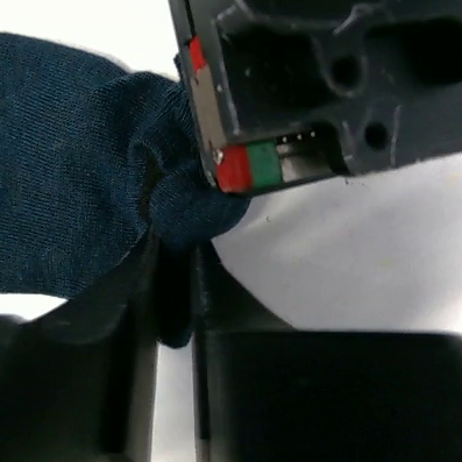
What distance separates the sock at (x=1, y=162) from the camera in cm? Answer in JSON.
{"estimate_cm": 15.1}

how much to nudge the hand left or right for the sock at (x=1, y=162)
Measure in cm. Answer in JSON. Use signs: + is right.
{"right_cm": -6.0}

